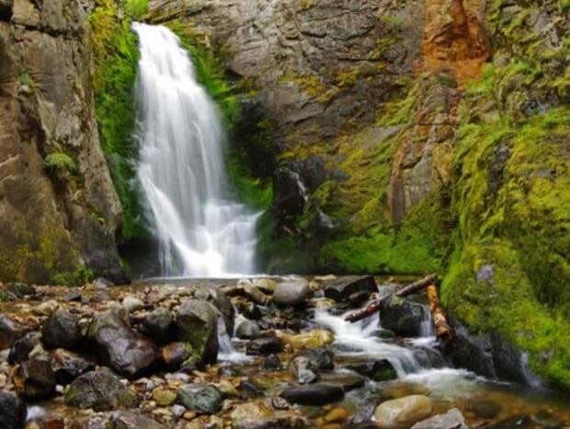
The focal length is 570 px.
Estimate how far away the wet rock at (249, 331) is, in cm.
819.5
